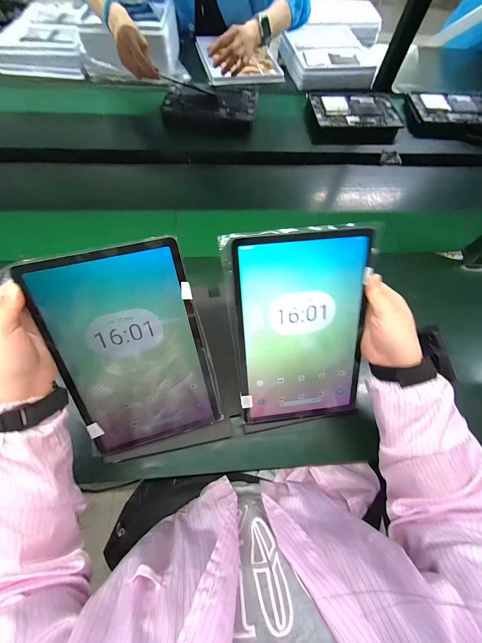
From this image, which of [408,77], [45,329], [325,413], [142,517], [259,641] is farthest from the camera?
[408,77]

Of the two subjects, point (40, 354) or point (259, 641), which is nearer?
point (259, 641)

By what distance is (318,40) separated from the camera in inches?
33.36

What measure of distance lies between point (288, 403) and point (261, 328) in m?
0.12

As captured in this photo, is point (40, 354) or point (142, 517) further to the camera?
point (142, 517)

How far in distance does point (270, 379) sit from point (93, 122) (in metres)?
1.06

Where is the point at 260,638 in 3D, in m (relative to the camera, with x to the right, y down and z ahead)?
(0.016, 0.252, 0.198)

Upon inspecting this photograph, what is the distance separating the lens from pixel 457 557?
23.6 cm

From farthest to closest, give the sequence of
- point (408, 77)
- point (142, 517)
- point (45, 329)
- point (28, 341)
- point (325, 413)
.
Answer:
1. point (408, 77)
2. point (142, 517)
3. point (325, 413)
4. point (45, 329)
5. point (28, 341)

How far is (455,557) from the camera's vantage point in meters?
0.24

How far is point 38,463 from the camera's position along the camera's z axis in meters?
0.24

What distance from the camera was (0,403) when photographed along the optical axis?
228 mm

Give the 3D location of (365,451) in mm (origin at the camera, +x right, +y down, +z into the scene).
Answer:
(198, 208, 401)

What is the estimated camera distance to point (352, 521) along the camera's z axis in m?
0.32

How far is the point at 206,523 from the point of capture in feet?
1.08

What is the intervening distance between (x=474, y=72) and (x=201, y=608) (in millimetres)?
1974

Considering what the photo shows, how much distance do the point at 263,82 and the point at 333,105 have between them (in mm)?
260

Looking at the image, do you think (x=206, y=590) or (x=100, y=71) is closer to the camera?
(x=206, y=590)

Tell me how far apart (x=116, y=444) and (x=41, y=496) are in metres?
0.10

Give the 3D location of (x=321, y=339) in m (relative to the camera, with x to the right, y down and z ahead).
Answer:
(0.105, 0.025, 0.330)

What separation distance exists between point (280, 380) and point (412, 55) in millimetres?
1531

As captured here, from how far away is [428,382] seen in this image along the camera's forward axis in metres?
0.29

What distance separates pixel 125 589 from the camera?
9.06 inches
